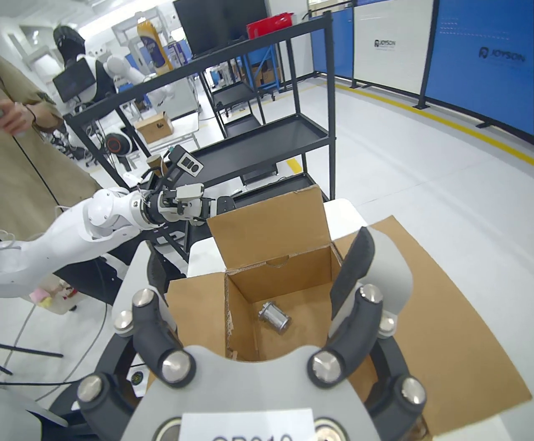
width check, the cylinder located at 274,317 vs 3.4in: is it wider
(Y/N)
N
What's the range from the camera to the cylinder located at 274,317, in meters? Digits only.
0.444
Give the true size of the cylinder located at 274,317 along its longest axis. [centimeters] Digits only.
7.0
